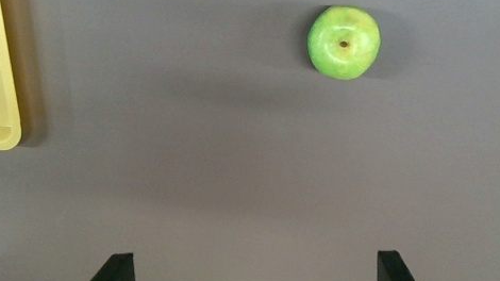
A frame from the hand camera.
A gripper closing on the apple located at <343, 40> needs an opening of about 2.9 inches.
The distance from the camera to the apple located at <343, 40> is 16.6 inches.
